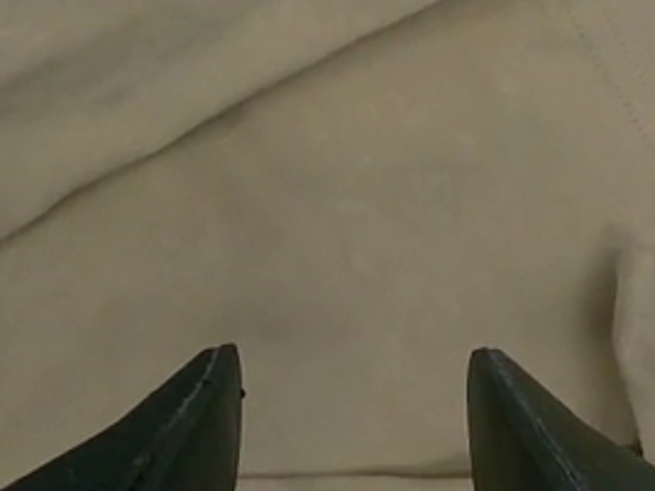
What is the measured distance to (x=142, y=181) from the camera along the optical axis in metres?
0.24

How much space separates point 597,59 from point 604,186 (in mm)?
31

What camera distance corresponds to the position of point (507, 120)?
0.774 ft

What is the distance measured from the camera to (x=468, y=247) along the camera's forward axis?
24.2 centimetres

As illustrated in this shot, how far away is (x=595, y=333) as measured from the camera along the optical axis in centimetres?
24.5

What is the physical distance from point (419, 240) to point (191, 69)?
0.229 ft

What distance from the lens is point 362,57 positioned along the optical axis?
0.769 ft

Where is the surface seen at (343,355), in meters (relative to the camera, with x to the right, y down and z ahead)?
(0.004, 0.028, 0.248)

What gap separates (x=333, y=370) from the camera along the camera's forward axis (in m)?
0.25

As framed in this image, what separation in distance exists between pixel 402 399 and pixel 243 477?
47 mm

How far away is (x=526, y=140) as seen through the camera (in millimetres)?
237

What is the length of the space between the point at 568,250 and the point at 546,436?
0.14 metres

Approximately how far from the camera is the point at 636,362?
8.71 inches

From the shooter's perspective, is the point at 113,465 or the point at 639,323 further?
the point at 639,323

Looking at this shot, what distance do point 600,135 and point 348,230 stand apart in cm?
6.7

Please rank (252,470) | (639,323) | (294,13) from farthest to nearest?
(252,470)
(639,323)
(294,13)

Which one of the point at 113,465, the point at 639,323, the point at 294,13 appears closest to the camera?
the point at 113,465

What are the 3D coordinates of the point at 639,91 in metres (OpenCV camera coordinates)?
(0.077, -0.038, 0.234)

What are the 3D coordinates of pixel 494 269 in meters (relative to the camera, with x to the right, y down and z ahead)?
(0.043, 0.006, 0.243)

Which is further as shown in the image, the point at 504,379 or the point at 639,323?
the point at 639,323

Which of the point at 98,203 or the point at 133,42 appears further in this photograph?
the point at 98,203

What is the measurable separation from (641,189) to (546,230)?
0.085ft

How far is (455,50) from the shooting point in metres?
0.23
